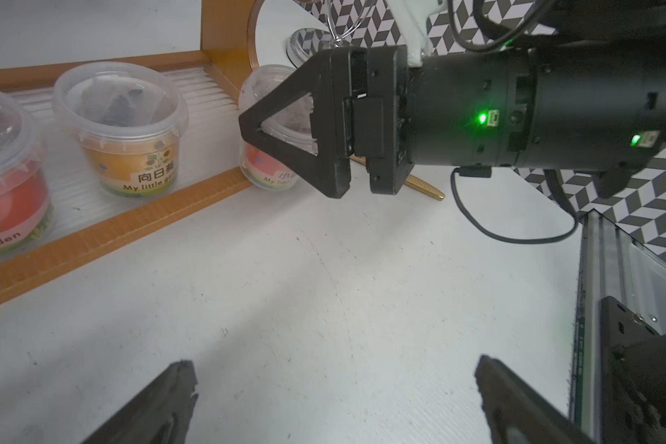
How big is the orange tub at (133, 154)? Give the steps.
True size ≈ 8.1 cm
Edge pixels: (104, 187), (129, 64)
Size in the image = √((129 - 104)² + (187 - 64)²) = 126 px
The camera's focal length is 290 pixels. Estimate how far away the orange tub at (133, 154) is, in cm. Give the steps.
Depth = focal length · true size / size in the image = 290 · 8.1 / 126 = 18.6 cm
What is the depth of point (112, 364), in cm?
17.1
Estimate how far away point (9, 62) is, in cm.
27.7
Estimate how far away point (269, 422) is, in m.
0.180
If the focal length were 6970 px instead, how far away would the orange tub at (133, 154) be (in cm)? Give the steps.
Depth = focal length · true size / size in the image = 6970 · 8.1 / 126 = 448.1 cm
